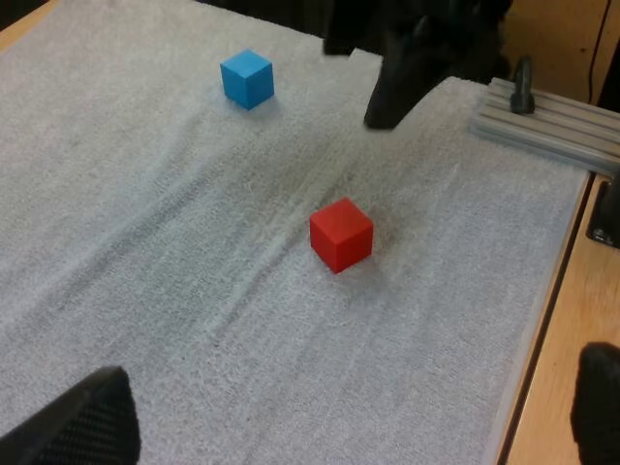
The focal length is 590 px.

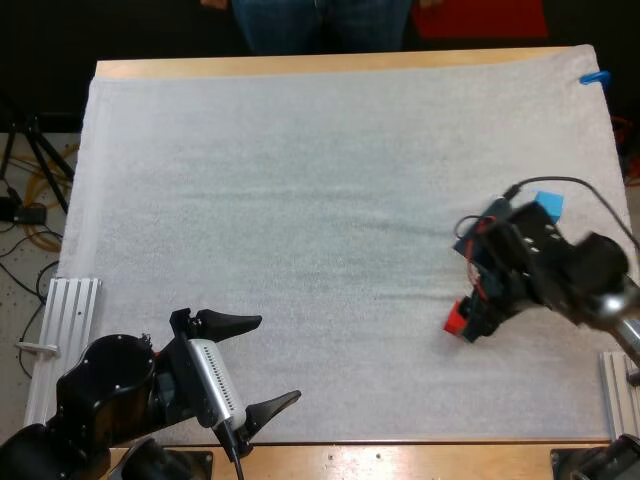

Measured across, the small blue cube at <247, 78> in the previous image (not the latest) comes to 6.2 cm.
